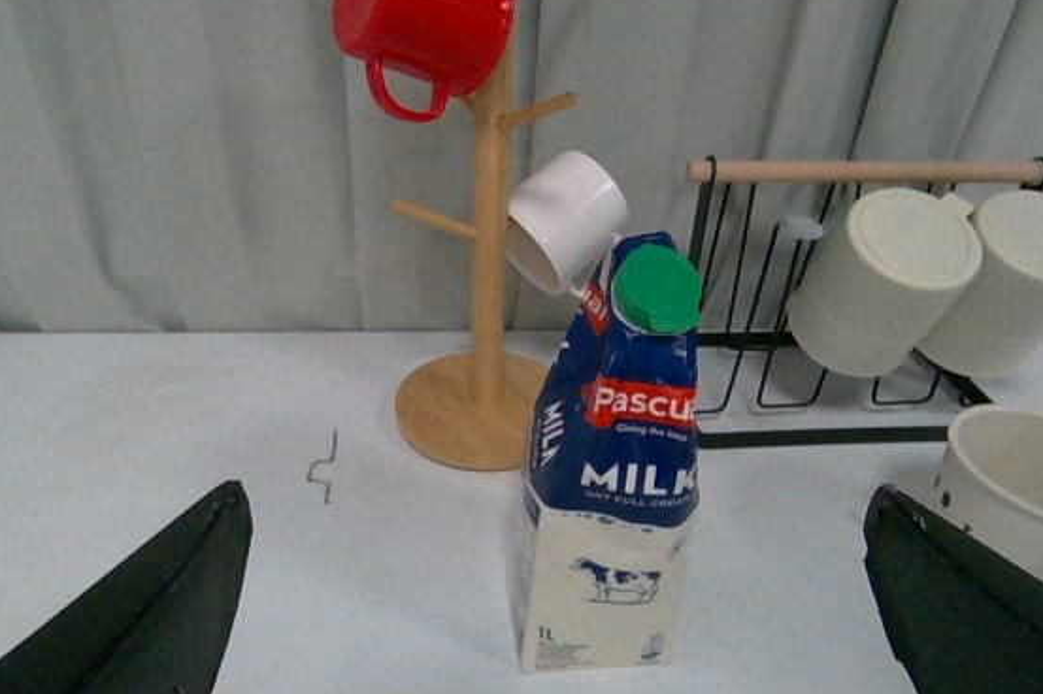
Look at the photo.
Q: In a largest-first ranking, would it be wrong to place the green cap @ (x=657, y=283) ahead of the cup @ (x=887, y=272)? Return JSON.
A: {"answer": "yes"}
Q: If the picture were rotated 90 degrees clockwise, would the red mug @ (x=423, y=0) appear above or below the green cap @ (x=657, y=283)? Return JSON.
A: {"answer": "above"}
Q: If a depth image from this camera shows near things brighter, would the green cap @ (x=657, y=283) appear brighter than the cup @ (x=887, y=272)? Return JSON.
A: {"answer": "yes"}
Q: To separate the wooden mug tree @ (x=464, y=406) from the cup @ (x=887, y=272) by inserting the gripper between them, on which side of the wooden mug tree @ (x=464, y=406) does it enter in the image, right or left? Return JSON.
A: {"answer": "right"}
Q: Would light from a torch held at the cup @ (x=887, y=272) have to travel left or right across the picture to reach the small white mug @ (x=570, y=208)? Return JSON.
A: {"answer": "left"}
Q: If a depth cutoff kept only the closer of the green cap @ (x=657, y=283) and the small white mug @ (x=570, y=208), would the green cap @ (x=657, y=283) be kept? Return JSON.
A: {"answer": "yes"}
